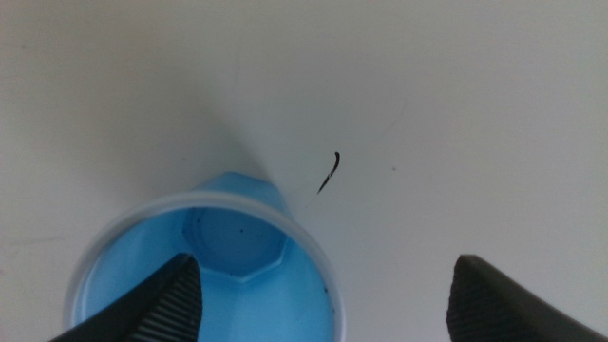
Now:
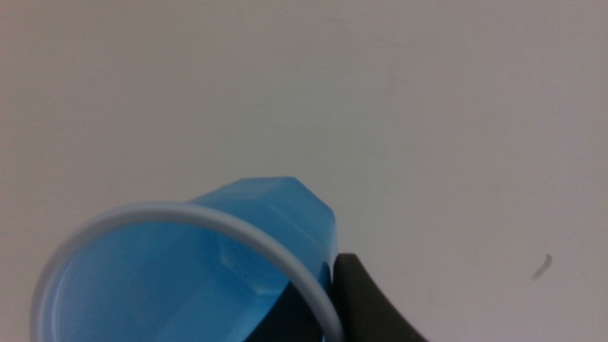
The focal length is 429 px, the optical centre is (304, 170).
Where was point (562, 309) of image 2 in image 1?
[352, 227]
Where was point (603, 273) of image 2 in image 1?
[401, 163]
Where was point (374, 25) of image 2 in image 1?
out of view
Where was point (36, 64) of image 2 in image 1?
out of view
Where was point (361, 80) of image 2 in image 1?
out of view
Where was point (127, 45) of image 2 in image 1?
out of view
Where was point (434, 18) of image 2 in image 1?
out of view
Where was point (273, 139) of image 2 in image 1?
out of view
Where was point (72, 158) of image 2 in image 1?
out of view
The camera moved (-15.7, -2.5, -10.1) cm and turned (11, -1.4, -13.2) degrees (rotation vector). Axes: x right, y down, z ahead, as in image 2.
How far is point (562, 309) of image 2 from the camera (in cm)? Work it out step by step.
In image 1: (352, 227)
Lens distortion: small
With the camera's turn undone = (352, 227) rotated by (-11, 1.4, 13.2) degrees = (340, 325)
Parallax in x = 340 − 562 = -222 px
Pixels from centre = 340 − 304 = 36 px
Depth = (focal length × move right − pixels from centre × move ahead) / parallax = (429 × (-15.7) − 36 × (-10.1)) / (-222) = (-6735.3 − (-363.6)) / (-222) = -6371.7 / (-222) = 28.7 cm
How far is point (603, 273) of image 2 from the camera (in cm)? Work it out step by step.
In image 1: (401, 163)
Lens distortion: small
With the camera's turn undone = (401, 163) rotated by (-11, 1.4, 13.2) degrees = (404, 270)
Parallax in x = 404 − 603 = -199 px
Pixels from centre = 404 − 304 = 100 px
Depth = (focal length × move right − pixels from centre × move ahead) / parallax = (429 × (-15.7) − 100 × (-10.1)) / (-199) = (-6735.3 − (-1010)) / (-199) = -5725.3 / (-199) = 28.8 cm
